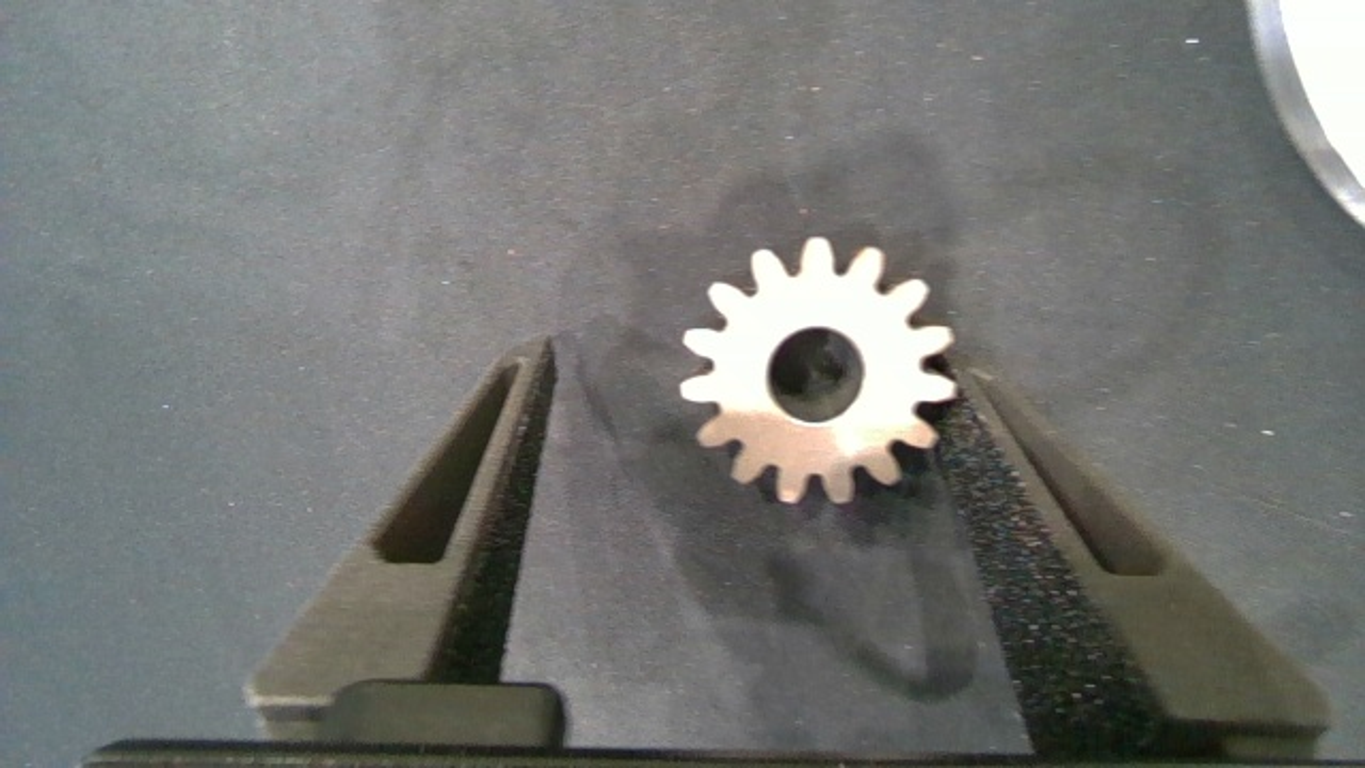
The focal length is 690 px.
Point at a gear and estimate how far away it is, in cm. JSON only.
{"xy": [822, 301], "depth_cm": 11.0}
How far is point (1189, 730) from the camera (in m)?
0.063
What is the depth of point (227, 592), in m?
0.156
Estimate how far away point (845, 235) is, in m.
0.126
